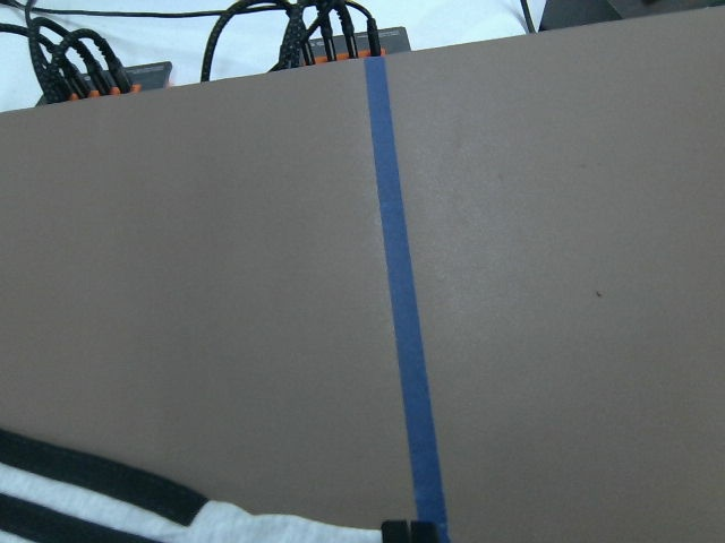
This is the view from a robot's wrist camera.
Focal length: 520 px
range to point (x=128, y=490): 19.2 centimetres
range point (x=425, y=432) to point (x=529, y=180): 11.7 centimetres
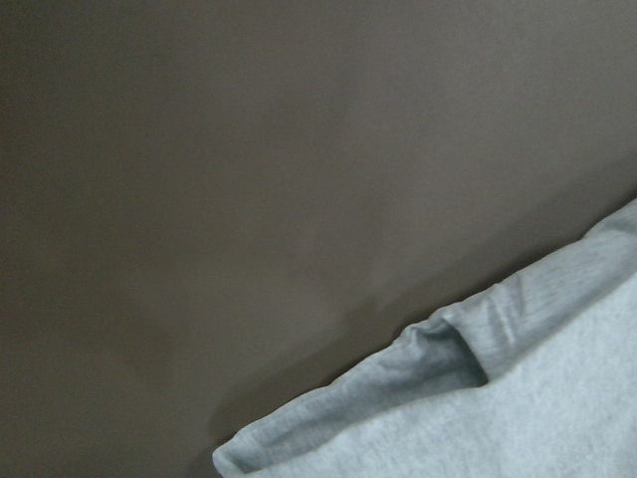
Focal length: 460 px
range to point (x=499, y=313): 19.6 centimetres
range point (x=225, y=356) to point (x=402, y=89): 12.6 centimetres
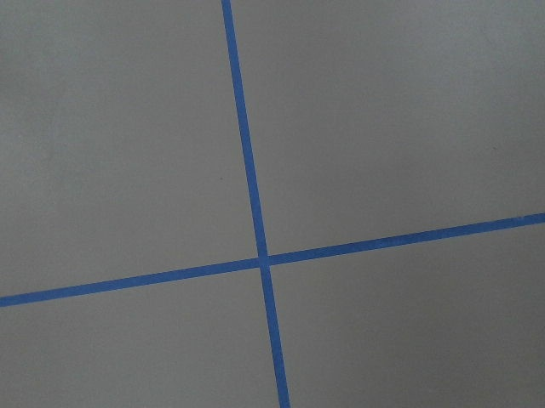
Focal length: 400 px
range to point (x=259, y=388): 39.2 centimetres
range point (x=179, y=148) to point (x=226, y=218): 9.3 centimetres
